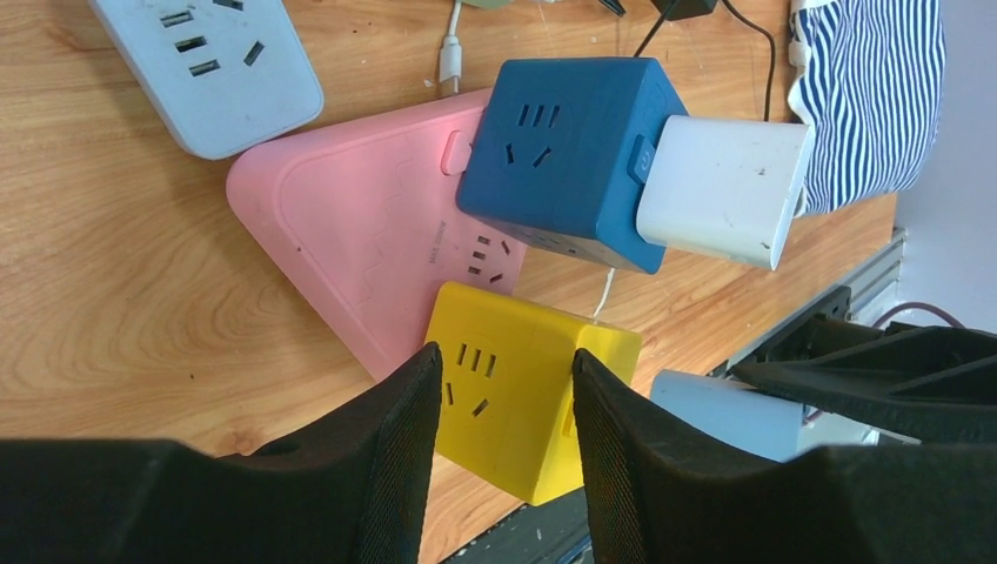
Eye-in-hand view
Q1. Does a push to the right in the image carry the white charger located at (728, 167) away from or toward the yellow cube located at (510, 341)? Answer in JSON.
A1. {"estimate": "away from"}

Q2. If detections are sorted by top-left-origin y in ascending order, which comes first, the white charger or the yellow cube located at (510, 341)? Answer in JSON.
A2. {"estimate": "the white charger"}

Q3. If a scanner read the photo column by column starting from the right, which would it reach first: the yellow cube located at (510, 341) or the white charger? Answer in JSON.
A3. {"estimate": "the white charger"}

